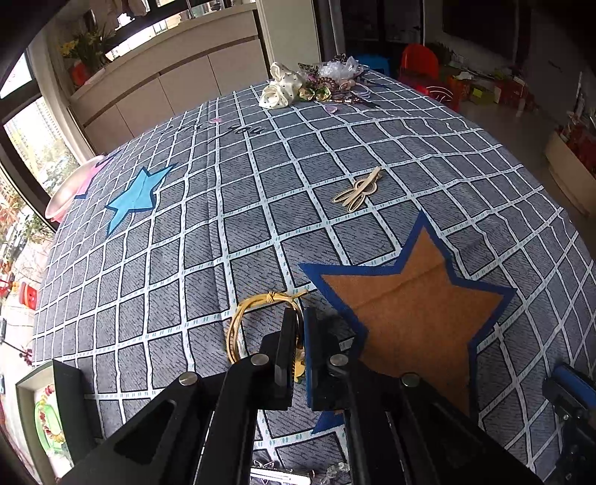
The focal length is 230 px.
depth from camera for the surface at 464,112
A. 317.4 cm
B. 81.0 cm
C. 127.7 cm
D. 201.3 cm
C.
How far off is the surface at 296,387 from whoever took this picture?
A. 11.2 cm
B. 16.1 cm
A.
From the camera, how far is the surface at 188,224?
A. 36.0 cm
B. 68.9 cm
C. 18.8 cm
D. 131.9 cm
C.
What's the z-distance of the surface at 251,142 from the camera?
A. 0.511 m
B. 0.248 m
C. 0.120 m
B.
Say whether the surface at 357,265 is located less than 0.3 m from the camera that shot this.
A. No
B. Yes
B.
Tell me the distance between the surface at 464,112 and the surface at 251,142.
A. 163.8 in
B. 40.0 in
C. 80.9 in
C.
